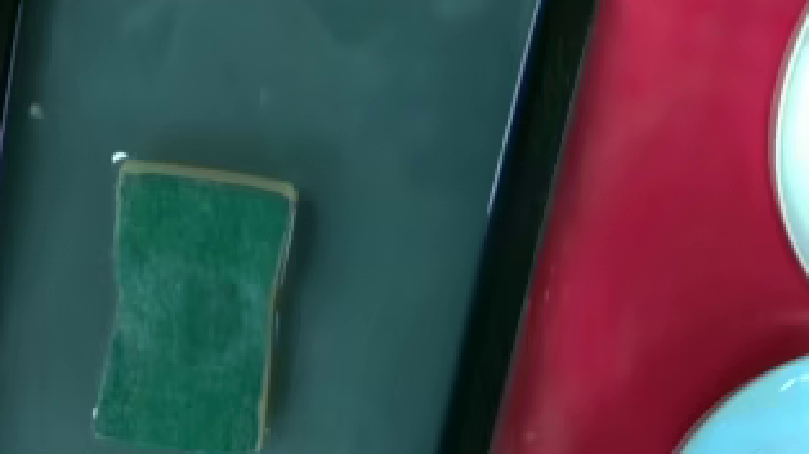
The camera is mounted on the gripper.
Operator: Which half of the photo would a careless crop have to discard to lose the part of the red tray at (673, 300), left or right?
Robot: right
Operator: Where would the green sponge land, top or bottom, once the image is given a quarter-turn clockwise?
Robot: top
